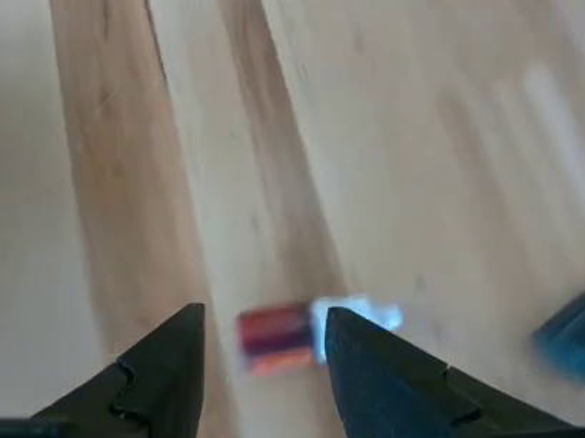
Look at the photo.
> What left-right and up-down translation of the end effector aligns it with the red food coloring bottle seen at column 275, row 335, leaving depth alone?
Right: 0.004 m / down: 0.022 m.
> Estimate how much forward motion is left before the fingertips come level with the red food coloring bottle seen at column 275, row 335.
0.036 m.
